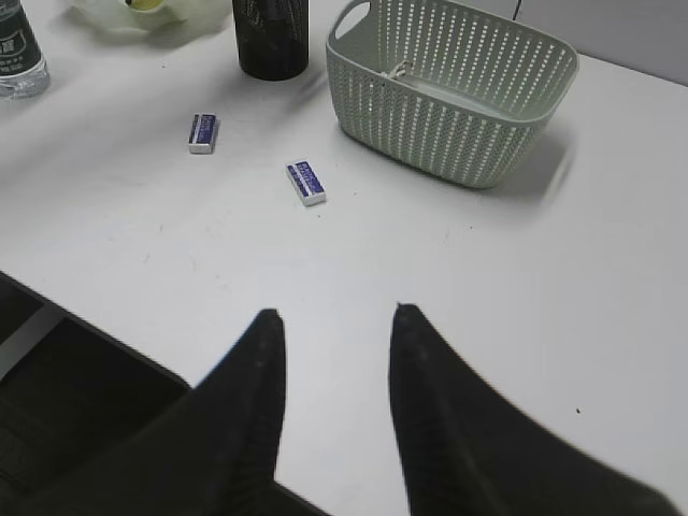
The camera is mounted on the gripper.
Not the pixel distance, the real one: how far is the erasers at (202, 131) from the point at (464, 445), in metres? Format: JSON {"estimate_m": 0.460}
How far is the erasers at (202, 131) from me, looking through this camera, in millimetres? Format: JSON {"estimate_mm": 487}
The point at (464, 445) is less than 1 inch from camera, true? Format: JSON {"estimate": false}
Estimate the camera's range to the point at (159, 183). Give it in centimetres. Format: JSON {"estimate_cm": 45.7}
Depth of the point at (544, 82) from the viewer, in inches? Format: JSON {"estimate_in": 19.5}
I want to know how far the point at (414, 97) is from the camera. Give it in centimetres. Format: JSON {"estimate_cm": 41.6}
